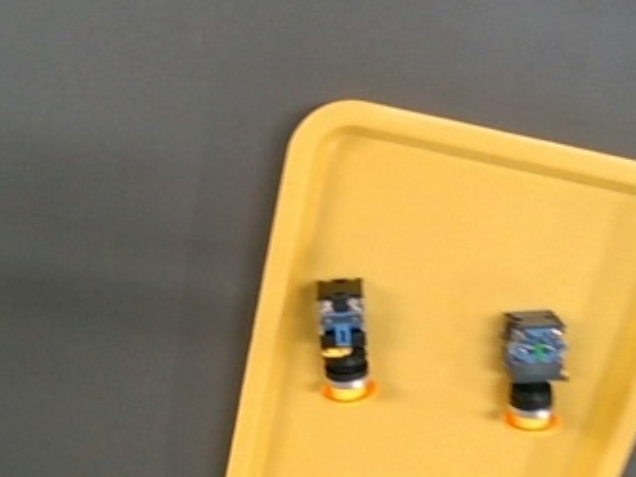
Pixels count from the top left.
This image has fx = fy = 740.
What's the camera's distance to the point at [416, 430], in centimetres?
Approximately 51.4 centimetres.
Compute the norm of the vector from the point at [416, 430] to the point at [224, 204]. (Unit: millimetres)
It comes to 208 millimetres.
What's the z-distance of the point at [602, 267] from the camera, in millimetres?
Roughly 478 millimetres from the viewpoint.
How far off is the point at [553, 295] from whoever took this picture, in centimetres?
About 48.4 centimetres from the camera.
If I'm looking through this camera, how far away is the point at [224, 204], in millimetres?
Depth: 472 millimetres.
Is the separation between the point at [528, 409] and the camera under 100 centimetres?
Yes
